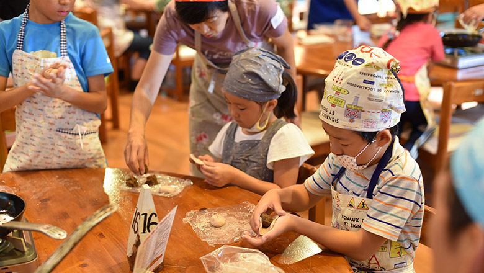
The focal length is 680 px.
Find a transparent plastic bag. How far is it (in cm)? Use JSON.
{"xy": [226, 230], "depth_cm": 176.7}
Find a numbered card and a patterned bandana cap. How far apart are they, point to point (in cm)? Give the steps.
Numbered card: at (141, 223), depth ≈ 153.5 cm
Patterned bandana cap: at (363, 91), depth ≈ 163.7 cm
Gap across the image ≈ 60.1 cm
Depth gap = 163.7 − 153.5 = 10.2 cm
Total distance = √(gap across the image² + depth gap²) = √(60.1² + 10.2²) = 61.0 cm
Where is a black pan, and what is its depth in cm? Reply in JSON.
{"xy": [461, 40], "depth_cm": 331.8}
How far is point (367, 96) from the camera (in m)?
1.636
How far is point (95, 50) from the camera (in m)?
2.174
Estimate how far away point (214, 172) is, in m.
1.998
